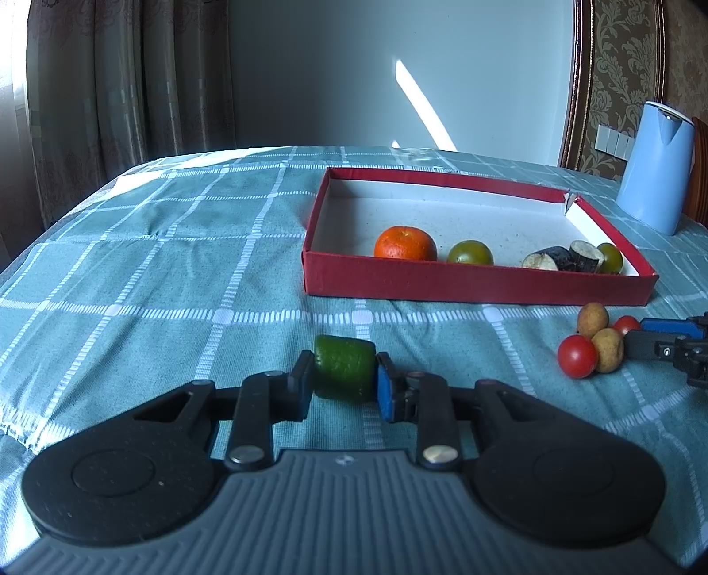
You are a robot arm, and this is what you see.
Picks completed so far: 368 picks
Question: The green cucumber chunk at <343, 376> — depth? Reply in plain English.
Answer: The z-distance from the camera to the green cucumber chunk at <343, 376> is 13.1 cm.

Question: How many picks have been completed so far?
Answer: 368 picks.

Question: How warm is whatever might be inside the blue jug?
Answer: I can't tell the temperature of anything inside the jug from a photo.

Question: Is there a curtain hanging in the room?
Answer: Yes, a curtain hangs on the left side of the background.

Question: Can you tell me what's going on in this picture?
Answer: A black gripper holds a green chunk above a table with a teal checked cloth, where a red-rimmed box of fruit, some small round produce, a second gripper and a blue jug can also be seen.

